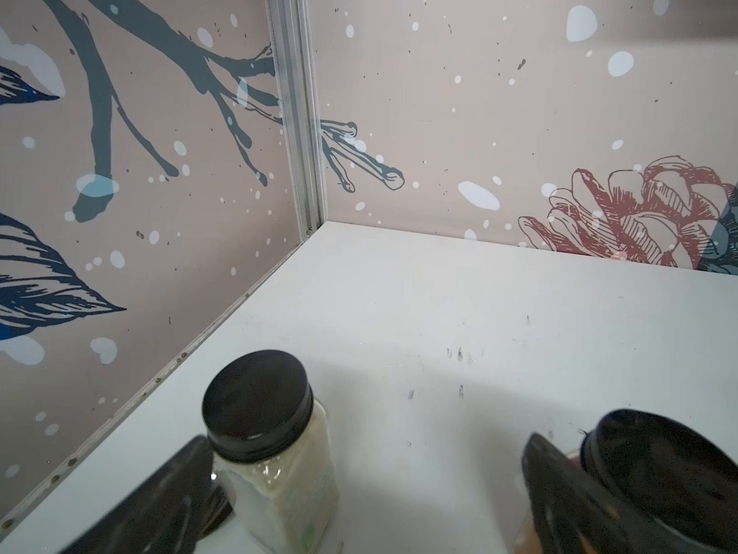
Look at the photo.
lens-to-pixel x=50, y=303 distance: 23.4 cm
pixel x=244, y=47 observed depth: 37.0 cm
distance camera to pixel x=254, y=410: 12.1 cm
